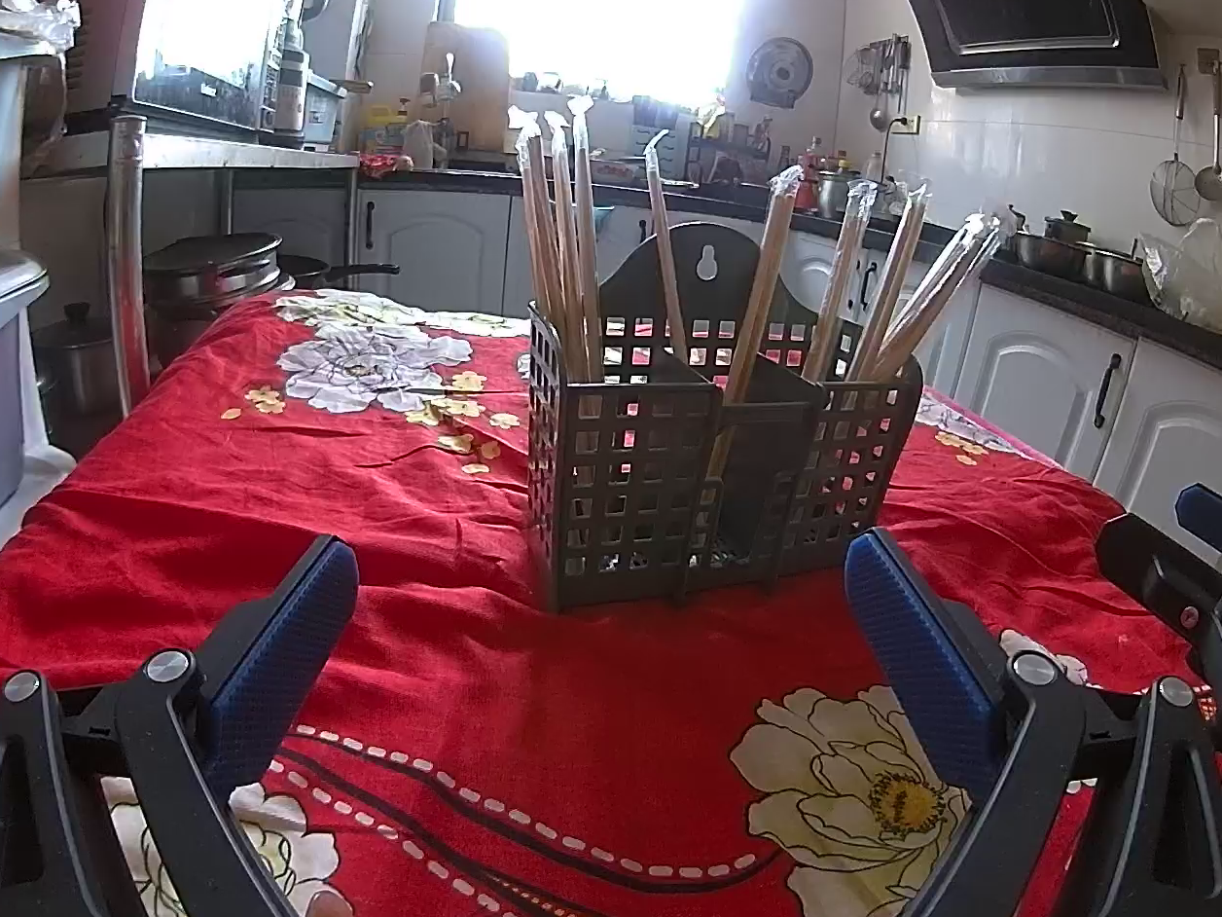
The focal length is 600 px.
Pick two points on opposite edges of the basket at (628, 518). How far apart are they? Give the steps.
True size: about 17.2 cm
Edges: (704, 223), (738, 582)
Size in pixels = sqrt((738 - 704)^2 + (582 - 223)^2) = 361 px
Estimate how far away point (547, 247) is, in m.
0.252
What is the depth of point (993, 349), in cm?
97.8
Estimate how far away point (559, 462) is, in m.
0.219
